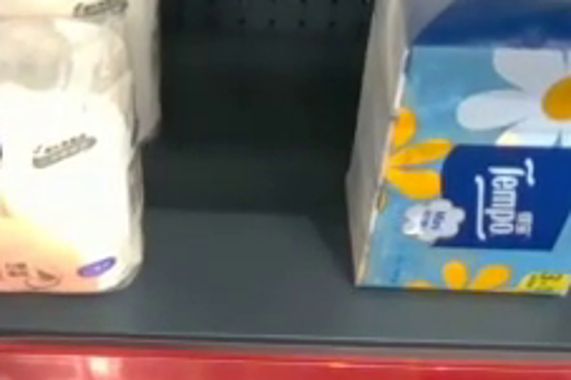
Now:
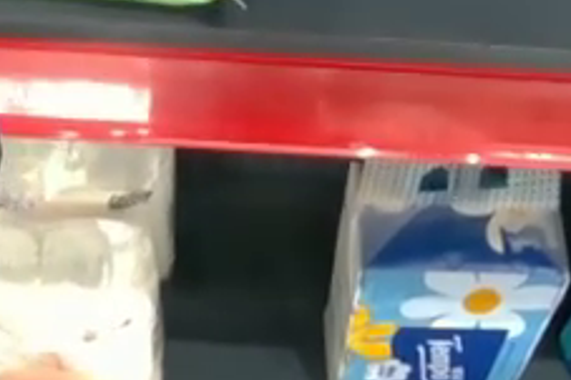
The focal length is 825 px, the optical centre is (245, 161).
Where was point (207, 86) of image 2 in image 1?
out of view
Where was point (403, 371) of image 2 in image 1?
[454, 219]
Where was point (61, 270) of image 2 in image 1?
[3, 71]
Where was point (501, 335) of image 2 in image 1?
out of view
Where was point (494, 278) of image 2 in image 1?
out of view
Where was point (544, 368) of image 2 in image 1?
out of view
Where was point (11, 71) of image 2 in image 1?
out of view
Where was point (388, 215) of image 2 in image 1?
out of view
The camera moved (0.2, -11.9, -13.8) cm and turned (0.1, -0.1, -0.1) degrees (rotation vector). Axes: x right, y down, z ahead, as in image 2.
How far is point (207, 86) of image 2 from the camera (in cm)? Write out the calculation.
In image 1: out of view, so can't triangulate
Estimated depth ~ 31.6 cm
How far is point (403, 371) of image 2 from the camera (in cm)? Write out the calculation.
In image 1: (454, 219)
Lens distortion: small
With the camera's turn undone = (454, 219) rotated by (-0.1, 0.1, 0.1) degrees = (455, 221)
Parallax in y = 221 - 371 = -150 px
Pixels from centre = 221 - 161 = 60 px
Depth = (focal length * move down - pixels from centre * move ahead) / parallax = (825 * (-11.9) - 60 * (-13.8)) / (-150) = (-9817.5 - (-828)) / (-150) = -8989.5 / (-150) = 59.9 cm
